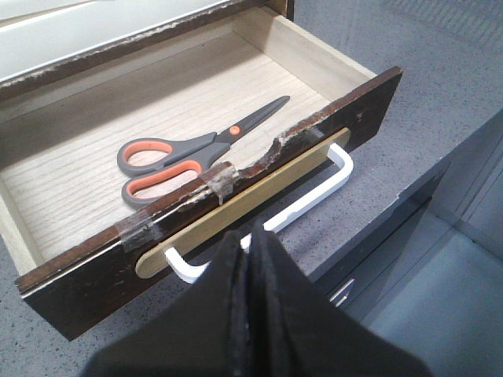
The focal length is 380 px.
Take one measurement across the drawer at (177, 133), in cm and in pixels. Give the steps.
True size: about 17.3 cm
Edge pixels: (115, 40), (235, 219)
Size in the image = sqrt((235 - 115)^2 + (219 - 40)^2) = 216 px
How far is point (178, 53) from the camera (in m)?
0.455
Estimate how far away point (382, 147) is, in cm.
51.9
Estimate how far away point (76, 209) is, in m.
0.313
